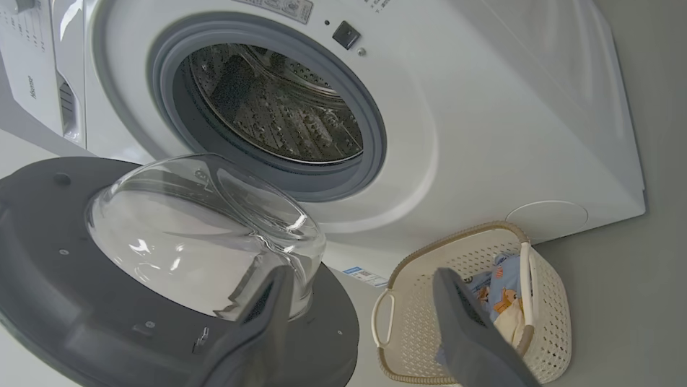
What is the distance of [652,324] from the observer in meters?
0.389

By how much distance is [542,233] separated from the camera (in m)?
0.518

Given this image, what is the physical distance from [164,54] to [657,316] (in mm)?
656

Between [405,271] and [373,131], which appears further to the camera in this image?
[405,271]

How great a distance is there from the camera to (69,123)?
614mm

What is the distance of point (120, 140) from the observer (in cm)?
59.6

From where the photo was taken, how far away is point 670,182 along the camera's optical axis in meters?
0.459

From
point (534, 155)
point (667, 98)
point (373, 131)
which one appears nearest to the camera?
point (534, 155)

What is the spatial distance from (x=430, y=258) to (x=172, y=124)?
0.463 meters

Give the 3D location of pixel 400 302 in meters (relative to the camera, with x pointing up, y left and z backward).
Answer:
(-0.195, -0.103, -0.628)

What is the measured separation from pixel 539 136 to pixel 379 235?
0.326 meters

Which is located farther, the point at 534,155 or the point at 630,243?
the point at 630,243

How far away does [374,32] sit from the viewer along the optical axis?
1.127 ft

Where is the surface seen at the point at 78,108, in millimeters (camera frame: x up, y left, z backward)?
(132, 413, -570)

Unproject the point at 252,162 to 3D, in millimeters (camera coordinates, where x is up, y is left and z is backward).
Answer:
(50, 149, -601)

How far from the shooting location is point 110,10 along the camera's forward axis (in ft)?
1.333

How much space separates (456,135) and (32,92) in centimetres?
64.6

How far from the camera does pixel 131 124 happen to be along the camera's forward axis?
1.832ft

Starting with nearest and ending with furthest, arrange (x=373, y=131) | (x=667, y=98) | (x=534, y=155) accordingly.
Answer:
(x=534, y=155) < (x=373, y=131) < (x=667, y=98)

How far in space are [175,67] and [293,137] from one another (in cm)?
24.9

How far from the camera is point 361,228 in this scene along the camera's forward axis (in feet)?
2.098

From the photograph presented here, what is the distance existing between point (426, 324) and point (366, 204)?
0.241 m

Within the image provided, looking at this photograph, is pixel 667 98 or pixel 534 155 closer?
pixel 534 155
